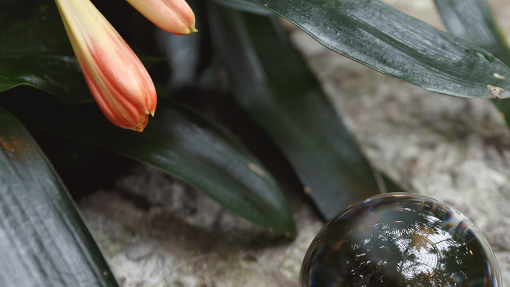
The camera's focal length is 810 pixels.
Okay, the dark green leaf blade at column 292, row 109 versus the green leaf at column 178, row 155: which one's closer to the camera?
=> The green leaf
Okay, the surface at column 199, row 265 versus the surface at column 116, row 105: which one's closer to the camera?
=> The surface at column 116, row 105
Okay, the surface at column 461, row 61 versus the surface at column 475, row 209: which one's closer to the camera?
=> The surface at column 461, row 61
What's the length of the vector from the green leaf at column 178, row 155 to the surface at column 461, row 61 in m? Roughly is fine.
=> 0.12 metres
